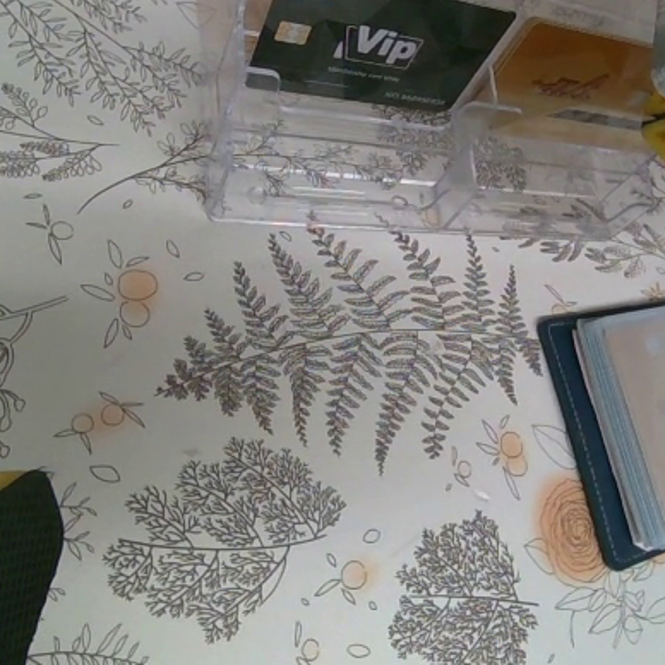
How much more forward travel do the fingers need to be level with the black VIP card seen at (379, 40)?
=> 17.1 centimetres.
Does pointing the jaws straight at the black VIP card seen at (379, 40) require an upward or a downward shift in the gripper camera image?
=> Up.
